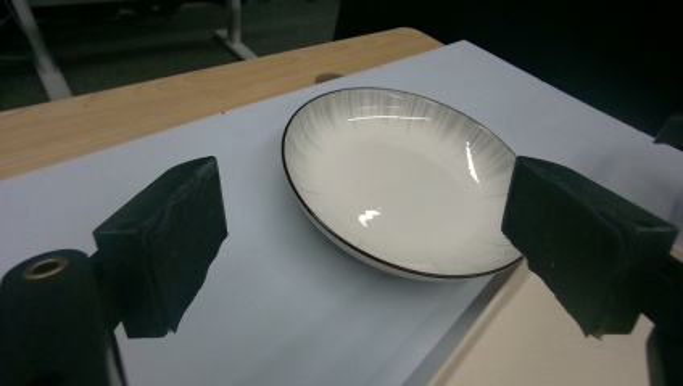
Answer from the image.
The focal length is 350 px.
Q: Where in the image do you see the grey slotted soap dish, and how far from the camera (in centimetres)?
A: There isn't a grey slotted soap dish in this view.
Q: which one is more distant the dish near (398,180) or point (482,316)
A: the dish near (398,180)
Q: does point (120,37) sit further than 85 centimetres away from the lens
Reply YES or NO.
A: YES
